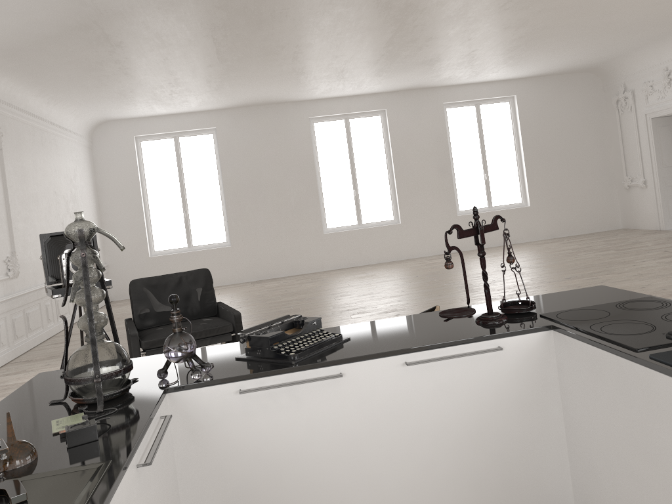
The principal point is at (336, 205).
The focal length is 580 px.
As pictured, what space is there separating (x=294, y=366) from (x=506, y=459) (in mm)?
891

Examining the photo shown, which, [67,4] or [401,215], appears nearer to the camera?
[67,4]

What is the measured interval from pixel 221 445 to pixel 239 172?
10.9 meters

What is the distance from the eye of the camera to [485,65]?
11.6 metres

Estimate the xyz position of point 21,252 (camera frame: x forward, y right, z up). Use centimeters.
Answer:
(811, -439, -65)

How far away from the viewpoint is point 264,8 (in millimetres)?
6751

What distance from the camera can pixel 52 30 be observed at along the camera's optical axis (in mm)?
6597

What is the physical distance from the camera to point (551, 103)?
13706mm

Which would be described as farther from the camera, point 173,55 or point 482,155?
point 482,155

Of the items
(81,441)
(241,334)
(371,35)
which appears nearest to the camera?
(81,441)

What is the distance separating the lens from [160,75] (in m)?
9.14

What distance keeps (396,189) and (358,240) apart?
56.8 inches

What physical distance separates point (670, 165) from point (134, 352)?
1184 cm

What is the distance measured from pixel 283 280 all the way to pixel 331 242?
4.89ft

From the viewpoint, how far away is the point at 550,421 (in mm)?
2228

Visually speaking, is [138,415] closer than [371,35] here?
Yes

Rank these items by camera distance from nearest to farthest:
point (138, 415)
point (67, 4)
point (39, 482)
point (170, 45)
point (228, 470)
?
point (39, 482), point (138, 415), point (228, 470), point (67, 4), point (170, 45)

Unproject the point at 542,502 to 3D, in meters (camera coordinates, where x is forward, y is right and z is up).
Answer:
(2.22, 0.79, -1.13)

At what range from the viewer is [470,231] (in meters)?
2.39

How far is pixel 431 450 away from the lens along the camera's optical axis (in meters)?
2.17

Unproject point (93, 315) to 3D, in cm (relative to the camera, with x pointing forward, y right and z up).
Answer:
(195, -81, -37)

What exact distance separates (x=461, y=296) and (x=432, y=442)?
583cm

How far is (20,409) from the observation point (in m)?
2.01
